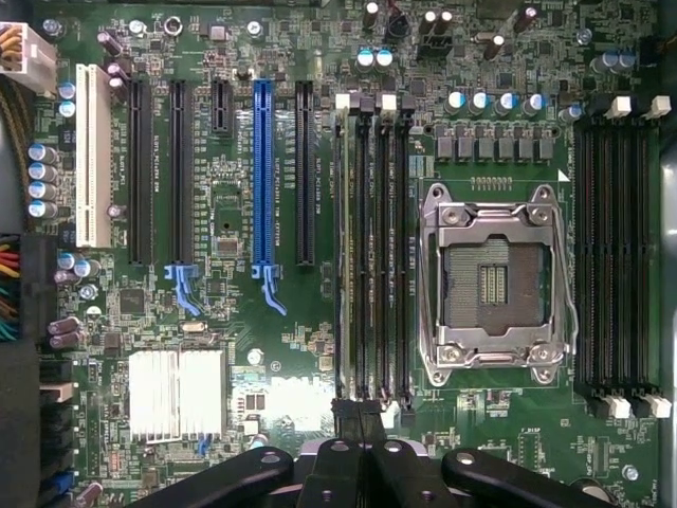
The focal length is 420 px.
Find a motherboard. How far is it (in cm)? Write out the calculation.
Location: (391, 201)
Endpoints: (59, 253), (658, 253)
Size in the image = 658 - 59 = 599 px
Real size ≈ 31.2 cm
Distance from the camera = focal length * real size / size in the image = 420 * 31.2 / 599 = 21.9 cm
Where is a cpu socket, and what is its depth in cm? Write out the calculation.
Location: (494, 293)
Endpoints: (495, 203), (498, 366)
Size in the image = sqrt((498 - 495)^2 + (366 - 203)^2) = 163 px
Real size ≈ 8.4 cm
Distance from the camera = focal length * real size / size in the image = 420 * 8.4 / 163 = 21.6 cm
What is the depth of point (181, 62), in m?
0.213
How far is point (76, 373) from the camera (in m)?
0.211
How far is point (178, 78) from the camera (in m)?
0.214
